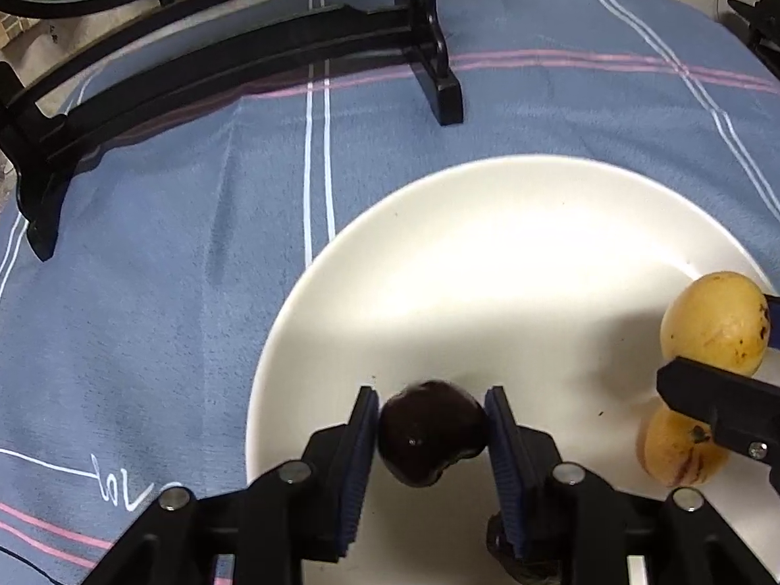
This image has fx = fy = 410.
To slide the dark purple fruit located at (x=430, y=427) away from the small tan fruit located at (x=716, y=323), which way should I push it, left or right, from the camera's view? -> left
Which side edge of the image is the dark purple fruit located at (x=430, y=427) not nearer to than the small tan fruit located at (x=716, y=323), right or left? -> right
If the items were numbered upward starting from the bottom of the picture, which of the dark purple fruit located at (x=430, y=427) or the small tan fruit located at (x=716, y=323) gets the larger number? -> the small tan fruit
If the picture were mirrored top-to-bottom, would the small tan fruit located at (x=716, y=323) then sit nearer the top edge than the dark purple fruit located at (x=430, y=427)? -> no
